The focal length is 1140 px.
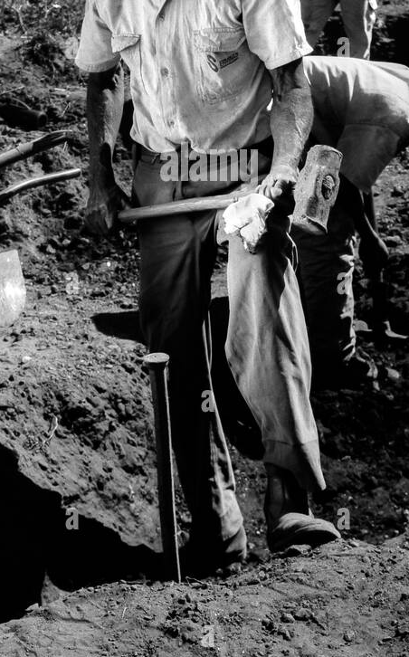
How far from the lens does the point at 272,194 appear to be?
114 inches

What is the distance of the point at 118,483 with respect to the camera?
4.47m

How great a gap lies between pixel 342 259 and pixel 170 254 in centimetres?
185

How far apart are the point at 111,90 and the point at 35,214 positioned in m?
3.14

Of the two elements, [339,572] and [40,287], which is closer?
[339,572]

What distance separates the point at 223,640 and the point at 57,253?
13.7ft

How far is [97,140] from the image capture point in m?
3.48

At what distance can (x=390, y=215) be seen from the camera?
698 centimetres

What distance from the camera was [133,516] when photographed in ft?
14.5

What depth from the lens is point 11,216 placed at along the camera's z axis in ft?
21.2

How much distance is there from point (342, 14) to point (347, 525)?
4.15 meters

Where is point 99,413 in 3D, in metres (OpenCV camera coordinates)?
(-0.42, 0.33, 4.62)

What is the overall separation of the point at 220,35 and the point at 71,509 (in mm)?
1867

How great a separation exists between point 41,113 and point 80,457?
3318 millimetres

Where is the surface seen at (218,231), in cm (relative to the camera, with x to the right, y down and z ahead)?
(4, -27, 321)

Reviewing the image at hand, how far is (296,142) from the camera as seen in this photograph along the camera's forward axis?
9.81 ft

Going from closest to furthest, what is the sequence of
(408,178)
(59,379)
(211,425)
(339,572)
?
(339,572)
(211,425)
(59,379)
(408,178)

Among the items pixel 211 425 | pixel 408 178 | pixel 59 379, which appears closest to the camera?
pixel 211 425

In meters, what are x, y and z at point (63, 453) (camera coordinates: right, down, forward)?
(-0.53, 0.47, 4.37)

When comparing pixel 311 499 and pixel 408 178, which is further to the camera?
pixel 408 178

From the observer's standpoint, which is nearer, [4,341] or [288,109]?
[288,109]

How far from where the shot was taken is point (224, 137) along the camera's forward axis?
321 cm

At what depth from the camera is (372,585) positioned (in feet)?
8.96
